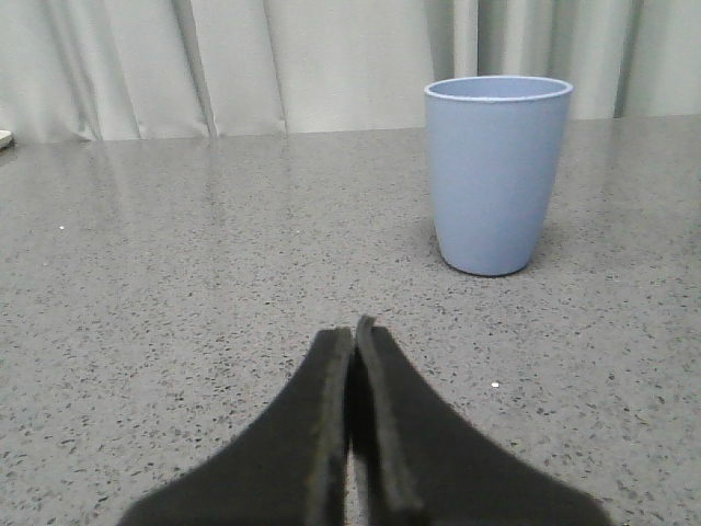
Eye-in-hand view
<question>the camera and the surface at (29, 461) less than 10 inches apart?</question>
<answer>Yes.</answer>
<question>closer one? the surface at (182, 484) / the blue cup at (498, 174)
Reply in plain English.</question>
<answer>The surface at (182, 484) is closer to the camera.</answer>
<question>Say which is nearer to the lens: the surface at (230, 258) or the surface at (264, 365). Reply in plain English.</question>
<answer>The surface at (264, 365) is closer.</answer>
